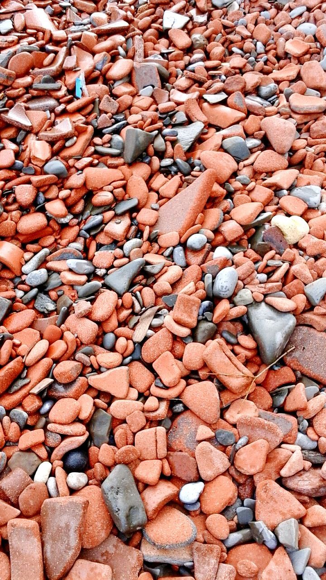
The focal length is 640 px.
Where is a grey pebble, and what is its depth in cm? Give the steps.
Position in the image: (123, 500)
Edge pixels: (114, 467), (133, 531)
Apparent size = √((133 − 114)² + (531 − 467)²) = 67 px
True size ≈ 6.9 cm
Distance from the camera = focal length × true size ÷ apparent size = 640 × 6.9 ÷ 67 = 65.9 cm
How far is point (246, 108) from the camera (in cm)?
98.7
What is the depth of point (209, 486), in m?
0.68
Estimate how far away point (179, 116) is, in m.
0.95
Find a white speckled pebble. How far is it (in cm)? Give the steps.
Position in the image: (291, 227)
Edge pixels: (272, 219), (308, 233)
Apparent size = √((308 − 272)² + (233 − 219)²) = 39 px
True size ≈ 5.2 cm
Distance from the camera = focal length × true size ÷ apparent size = 640 × 5.2 ÷ 39 = 85.3 cm
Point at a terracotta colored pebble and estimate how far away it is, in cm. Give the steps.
Position in the image: (32, 499)
Edge pixels: (22, 515), (42, 483)
Apparent size = √((42 − 22)² + (515 − 483)²) = 38 px
True size ≈ 3.9 cm
Distance from the camera = focal length × true size ÷ apparent size = 640 × 3.9 ÷ 38 = 65.7 cm
